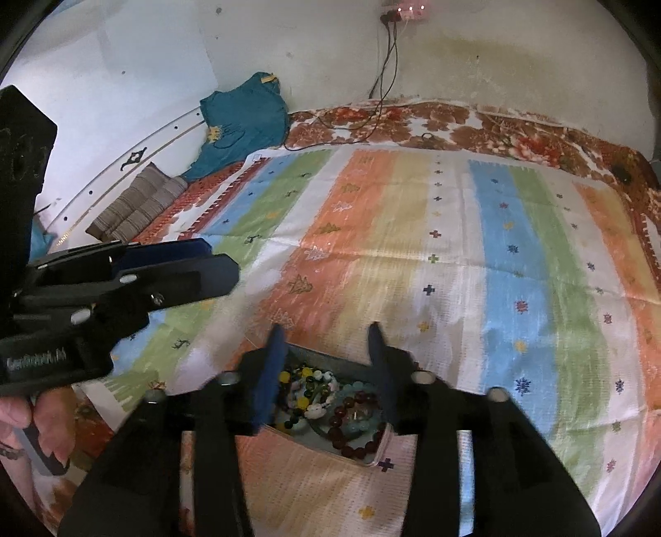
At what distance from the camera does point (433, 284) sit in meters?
0.335

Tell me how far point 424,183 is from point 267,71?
0.955m

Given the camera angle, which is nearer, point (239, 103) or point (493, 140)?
point (493, 140)

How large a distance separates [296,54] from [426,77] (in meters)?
0.546

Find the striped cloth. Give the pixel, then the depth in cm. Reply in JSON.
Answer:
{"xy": [475, 248], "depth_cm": 35.9}

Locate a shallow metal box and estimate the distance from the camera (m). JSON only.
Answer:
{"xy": [318, 359], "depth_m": 0.255}

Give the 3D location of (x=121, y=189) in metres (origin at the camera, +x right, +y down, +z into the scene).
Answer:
(-0.828, -0.321, 0.712)

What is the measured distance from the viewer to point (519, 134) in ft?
1.833

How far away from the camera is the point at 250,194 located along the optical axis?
63.2 cm

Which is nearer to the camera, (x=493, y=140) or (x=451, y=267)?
(x=451, y=267)

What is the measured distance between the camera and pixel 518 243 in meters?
0.348

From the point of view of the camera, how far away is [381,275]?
36.9 centimetres

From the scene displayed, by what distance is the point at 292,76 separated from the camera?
0.871 meters

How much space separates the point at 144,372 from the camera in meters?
0.309

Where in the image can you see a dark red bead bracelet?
(351, 430)

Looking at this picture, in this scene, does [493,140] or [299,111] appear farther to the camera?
[299,111]

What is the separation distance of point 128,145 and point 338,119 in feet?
2.871

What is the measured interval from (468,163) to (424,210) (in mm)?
263

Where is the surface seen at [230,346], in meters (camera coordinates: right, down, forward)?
(-0.142, 0.108, 0.330)

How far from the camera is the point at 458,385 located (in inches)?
9.26
